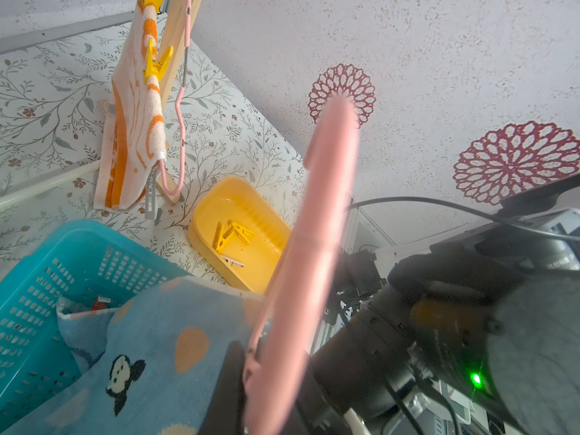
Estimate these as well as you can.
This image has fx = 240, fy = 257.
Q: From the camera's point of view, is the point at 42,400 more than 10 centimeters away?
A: yes
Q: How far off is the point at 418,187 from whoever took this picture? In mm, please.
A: 745 millimeters
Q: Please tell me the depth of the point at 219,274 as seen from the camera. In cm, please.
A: 43.2 centimeters
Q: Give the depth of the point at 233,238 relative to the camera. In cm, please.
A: 48.0 centimeters
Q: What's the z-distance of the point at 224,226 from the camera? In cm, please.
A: 47.8 centimeters
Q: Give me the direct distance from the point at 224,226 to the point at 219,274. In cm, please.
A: 9.3 centimeters
